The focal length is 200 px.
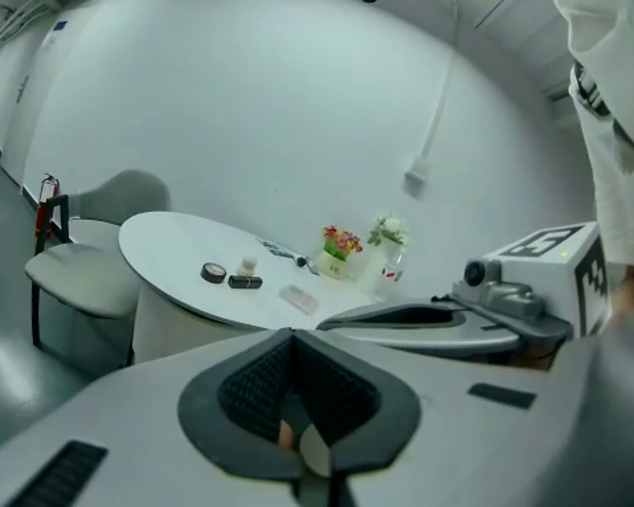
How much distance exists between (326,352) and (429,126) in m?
1.106

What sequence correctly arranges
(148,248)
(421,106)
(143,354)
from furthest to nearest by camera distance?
(421,106) → (143,354) → (148,248)

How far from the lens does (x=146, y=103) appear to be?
25.71 inches

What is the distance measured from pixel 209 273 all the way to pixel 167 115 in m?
0.967

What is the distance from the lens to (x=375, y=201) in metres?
0.861

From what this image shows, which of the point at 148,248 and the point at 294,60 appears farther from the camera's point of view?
the point at 294,60

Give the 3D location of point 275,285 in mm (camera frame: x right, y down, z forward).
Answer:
(-100, 80, 488)

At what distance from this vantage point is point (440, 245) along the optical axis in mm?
934

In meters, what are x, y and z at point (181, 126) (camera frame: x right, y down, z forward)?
(-0.640, -0.608, 0.710)

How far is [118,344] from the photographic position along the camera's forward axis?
2.181 ft

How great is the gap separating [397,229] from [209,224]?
71.1cm

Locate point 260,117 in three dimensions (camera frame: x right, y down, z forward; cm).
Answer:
(-24.0, -60.4, 73.8)

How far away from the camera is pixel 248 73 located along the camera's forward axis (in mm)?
679

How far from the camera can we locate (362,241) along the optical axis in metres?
0.875

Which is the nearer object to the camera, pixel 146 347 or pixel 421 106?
pixel 146 347

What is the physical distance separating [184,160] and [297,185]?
55.8 centimetres

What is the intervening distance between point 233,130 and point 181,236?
0.592m

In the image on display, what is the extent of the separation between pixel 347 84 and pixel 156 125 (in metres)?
0.975

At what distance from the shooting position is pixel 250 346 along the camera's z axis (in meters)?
0.092

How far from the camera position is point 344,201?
2.793 feet

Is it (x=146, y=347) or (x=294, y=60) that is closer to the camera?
(x=146, y=347)

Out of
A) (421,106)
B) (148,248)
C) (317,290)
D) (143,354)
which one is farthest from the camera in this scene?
(421,106)

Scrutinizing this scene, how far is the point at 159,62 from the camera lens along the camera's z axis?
1.960 ft
